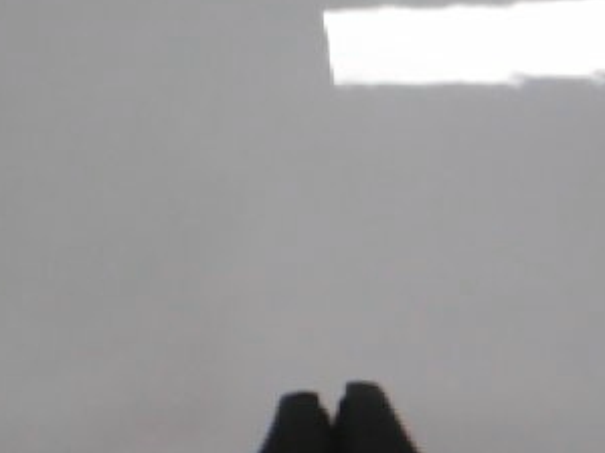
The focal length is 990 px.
What's the straight distance from the spot at pixel (49, 17) over to the spot at pixel (478, 431) (cm)? -> 19.2 cm.
Quick one: depth of the spot at pixel (478, 431) (cm)? -> 27.0 cm.
camera-to-spot at pixel (49, 17) minus camera-to-spot at pixel (399, 326) (cm)? -> 5.0 cm.
What depth does the camera see the spot at pixel (217, 112) at (cm)? -> 31.1 cm.
